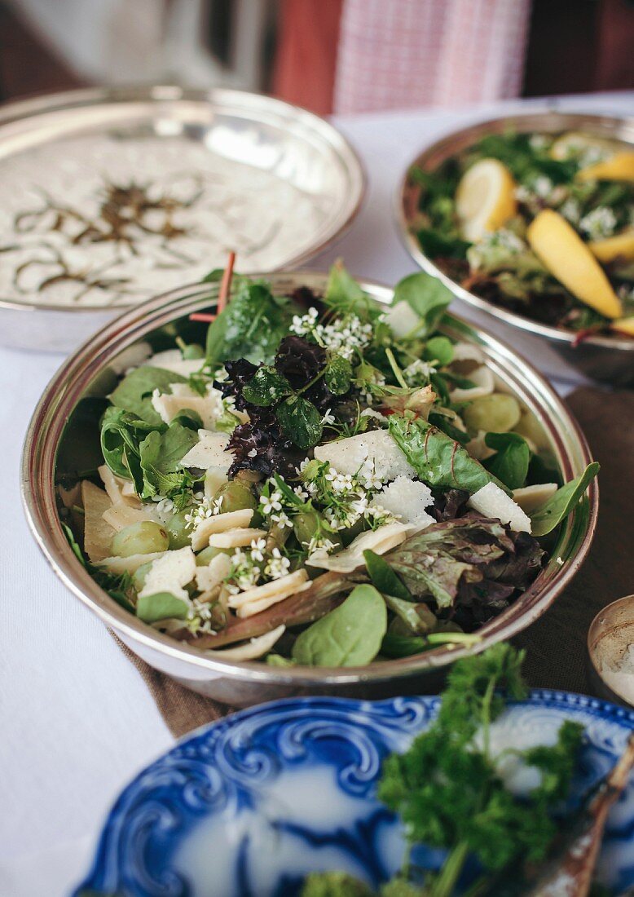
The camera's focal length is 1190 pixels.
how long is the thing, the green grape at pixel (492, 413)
2.9 cm.
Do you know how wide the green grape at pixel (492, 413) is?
1.9 cm.
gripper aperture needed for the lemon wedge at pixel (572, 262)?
2.6 cm.
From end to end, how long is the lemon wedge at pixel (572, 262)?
7.6 cm.
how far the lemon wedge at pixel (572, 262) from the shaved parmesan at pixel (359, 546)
27.9 cm.
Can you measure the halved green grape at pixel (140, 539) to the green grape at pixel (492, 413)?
19.2 cm.
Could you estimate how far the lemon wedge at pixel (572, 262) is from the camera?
69.9 cm.
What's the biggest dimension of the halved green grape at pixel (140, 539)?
2.4 cm.
